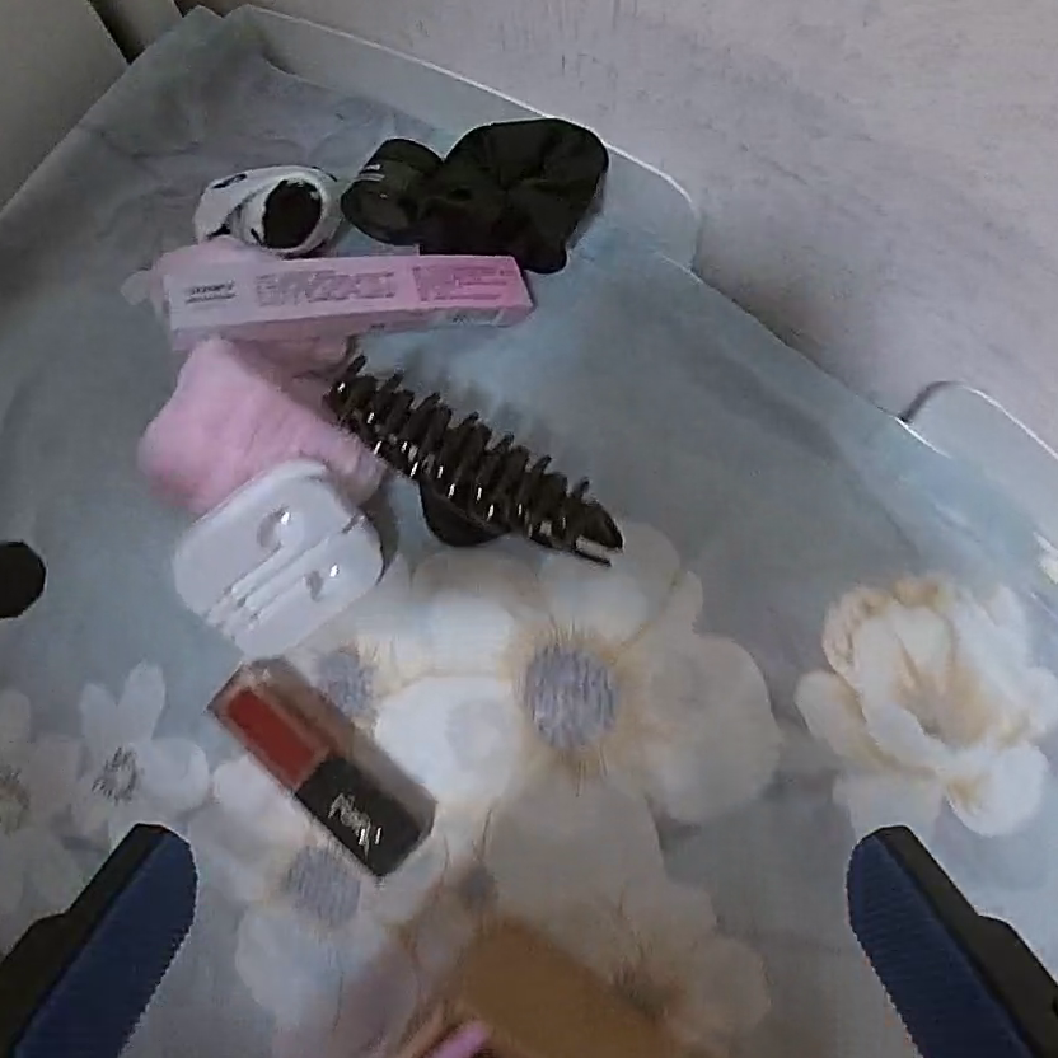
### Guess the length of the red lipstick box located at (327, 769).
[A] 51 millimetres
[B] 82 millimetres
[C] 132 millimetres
[B] 82 millimetres

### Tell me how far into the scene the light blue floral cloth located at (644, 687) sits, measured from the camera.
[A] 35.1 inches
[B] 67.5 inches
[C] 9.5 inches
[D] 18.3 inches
[C] 9.5 inches

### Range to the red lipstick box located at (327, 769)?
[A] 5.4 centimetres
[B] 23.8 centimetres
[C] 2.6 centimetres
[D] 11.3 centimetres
[B] 23.8 centimetres

